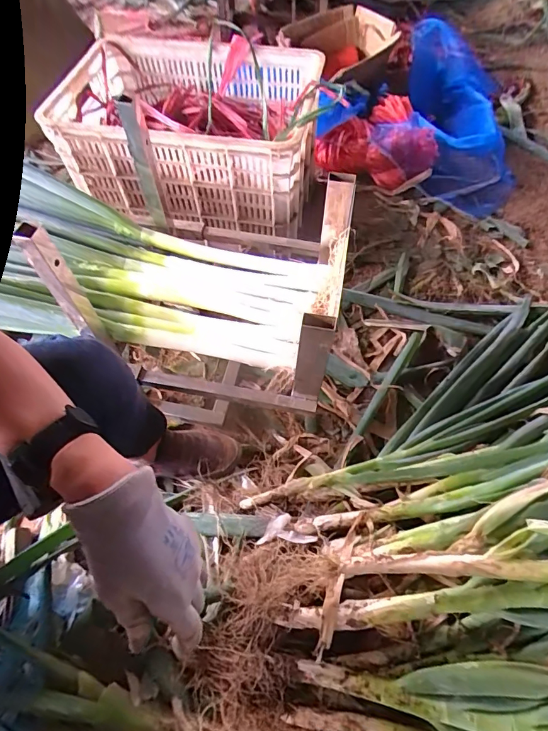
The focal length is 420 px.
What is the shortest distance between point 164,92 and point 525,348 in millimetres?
954

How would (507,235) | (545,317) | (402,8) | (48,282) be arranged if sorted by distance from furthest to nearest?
(402,8)
(507,235)
(545,317)
(48,282)

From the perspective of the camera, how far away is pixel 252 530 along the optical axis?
665 millimetres

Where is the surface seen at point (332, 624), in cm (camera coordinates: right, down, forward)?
(7.2, 31.9, 52.1)

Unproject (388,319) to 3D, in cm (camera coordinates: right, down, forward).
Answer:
(23.7, -9.6, 87.9)

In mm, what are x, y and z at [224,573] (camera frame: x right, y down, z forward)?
(-71, 300, 611)

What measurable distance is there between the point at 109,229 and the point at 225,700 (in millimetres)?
725

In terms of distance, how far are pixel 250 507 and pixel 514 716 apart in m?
0.412

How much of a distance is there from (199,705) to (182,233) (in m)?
0.714

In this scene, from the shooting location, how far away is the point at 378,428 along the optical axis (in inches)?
30.40

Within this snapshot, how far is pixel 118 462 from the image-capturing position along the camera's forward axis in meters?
0.327

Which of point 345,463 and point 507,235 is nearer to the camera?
point 345,463

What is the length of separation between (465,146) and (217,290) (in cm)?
77.9

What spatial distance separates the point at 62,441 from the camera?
0.312 m

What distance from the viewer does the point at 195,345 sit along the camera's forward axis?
641mm

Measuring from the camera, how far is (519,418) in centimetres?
69.0

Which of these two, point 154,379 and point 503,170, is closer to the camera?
point 154,379

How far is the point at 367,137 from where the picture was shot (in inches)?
41.57

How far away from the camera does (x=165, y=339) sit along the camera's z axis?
63.3 cm

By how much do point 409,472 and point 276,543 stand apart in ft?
0.764

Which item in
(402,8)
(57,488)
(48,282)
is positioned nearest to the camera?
(57,488)

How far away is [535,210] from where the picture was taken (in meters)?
1.047

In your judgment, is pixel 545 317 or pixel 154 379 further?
pixel 545 317
